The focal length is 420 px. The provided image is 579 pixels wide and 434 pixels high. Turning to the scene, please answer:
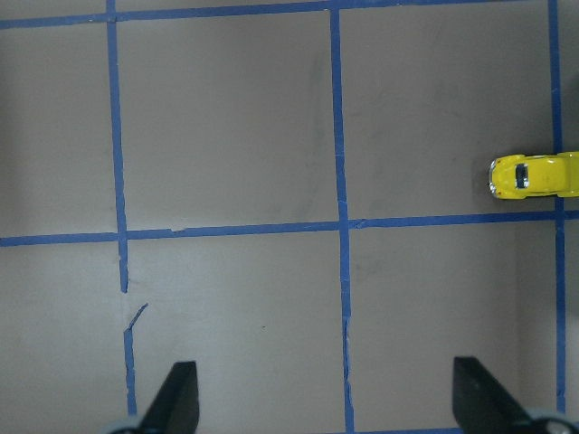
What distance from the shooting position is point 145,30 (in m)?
0.458

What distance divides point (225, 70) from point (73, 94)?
170 mm

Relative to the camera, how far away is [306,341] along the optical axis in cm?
47.3

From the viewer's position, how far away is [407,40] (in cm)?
45.7

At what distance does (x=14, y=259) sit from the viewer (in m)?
0.469

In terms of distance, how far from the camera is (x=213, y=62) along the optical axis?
0.459 metres

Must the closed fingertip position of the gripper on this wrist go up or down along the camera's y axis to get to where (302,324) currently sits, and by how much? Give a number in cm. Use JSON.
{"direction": "down", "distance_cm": 6.4}

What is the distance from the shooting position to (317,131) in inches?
18.19

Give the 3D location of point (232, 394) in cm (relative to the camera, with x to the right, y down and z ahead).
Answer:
(-7.2, 20.6, 47.6)

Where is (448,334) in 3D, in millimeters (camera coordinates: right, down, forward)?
(173, 137, 472)

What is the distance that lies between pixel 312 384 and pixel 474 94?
0.371 meters

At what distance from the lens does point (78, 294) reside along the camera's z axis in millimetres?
471

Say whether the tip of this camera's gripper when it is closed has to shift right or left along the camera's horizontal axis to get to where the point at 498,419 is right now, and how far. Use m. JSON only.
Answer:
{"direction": "right", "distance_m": 0.044}

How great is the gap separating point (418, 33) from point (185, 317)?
1.338 ft

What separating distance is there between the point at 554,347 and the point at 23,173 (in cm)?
62.8

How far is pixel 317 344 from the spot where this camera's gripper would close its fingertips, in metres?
0.326

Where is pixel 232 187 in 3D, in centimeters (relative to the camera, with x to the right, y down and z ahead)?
(-7.0, -3.0, 46.5)

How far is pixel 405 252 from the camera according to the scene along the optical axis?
0.468 metres

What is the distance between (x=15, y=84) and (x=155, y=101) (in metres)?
0.156

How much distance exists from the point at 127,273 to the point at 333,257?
232 mm

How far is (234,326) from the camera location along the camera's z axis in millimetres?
472

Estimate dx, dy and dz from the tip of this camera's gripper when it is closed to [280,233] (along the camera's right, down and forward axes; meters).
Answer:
(-0.027, -0.038, 0.308)
